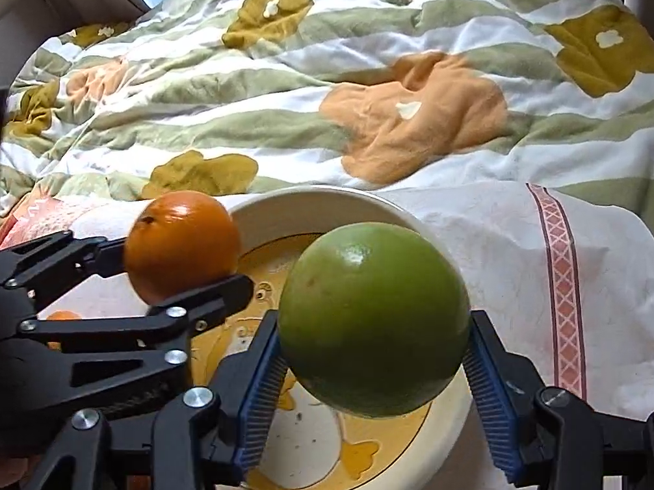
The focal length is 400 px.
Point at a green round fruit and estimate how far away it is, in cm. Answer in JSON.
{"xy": [374, 309], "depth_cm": 8.6}
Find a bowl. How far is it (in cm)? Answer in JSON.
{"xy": [331, 471], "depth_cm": 17.4}
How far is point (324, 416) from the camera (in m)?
0.191
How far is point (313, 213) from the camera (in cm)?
24.5
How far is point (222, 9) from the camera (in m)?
0.885
